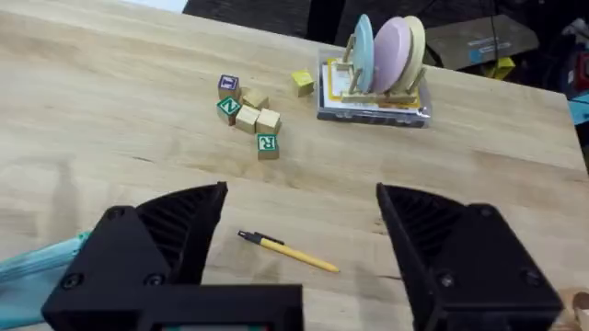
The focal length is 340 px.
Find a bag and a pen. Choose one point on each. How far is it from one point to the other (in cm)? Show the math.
Bag: at (41, 260), depth ≈ 34.4 cm
Pen: at (289, 252), depth ≈ 46.0 cm
Gap across the image ≈ 25.1 cm
Depth gap = 46.0 - 34.4 = 11.6 cm
Straight-line distance = sqrt(gap across the image^2 + depth gap^2) = sqrt(25.1^2 + 11.6^2) = 27.7 cm
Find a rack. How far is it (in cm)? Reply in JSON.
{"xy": [377, 97], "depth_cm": 55.4}
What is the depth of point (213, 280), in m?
0.439
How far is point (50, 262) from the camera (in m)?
0.346
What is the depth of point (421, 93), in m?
0.586
